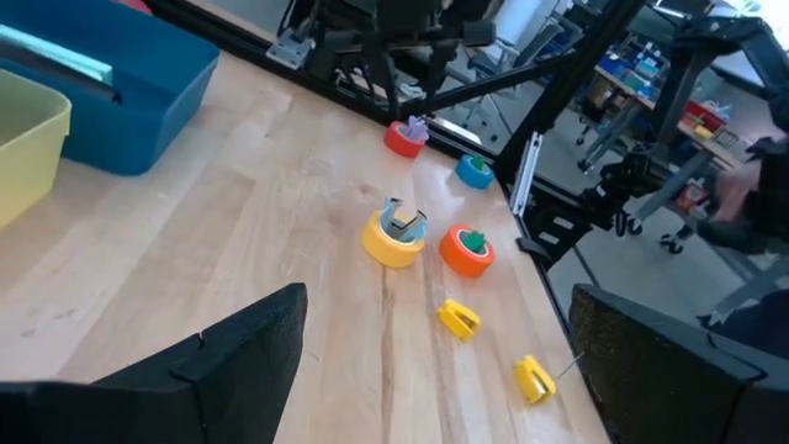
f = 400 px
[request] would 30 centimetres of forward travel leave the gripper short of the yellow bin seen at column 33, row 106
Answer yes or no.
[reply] no
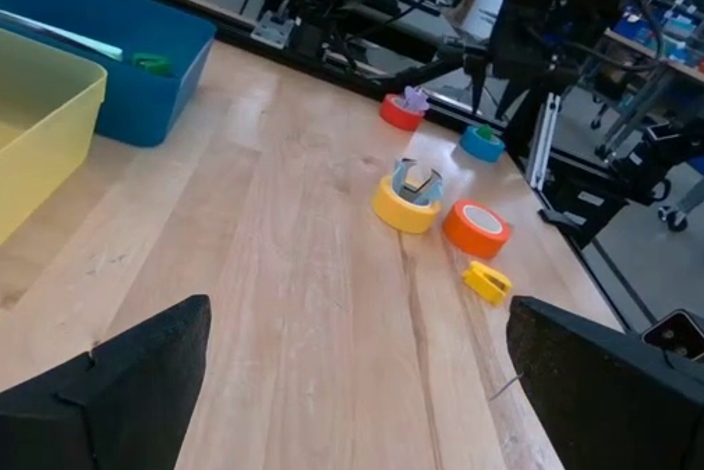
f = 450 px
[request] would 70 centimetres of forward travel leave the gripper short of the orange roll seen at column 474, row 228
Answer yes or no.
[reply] no
